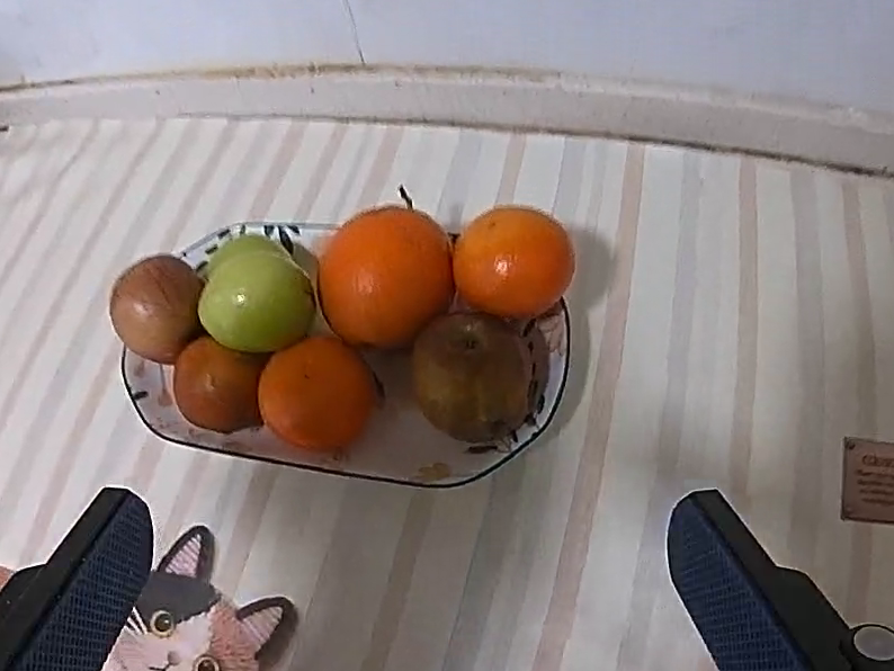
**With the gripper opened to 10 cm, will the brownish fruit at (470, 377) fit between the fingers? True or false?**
true

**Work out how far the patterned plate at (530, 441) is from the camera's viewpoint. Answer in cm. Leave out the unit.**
34.1

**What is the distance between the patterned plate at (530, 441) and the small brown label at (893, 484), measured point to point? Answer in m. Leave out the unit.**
0.213

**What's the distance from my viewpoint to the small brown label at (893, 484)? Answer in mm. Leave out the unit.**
309

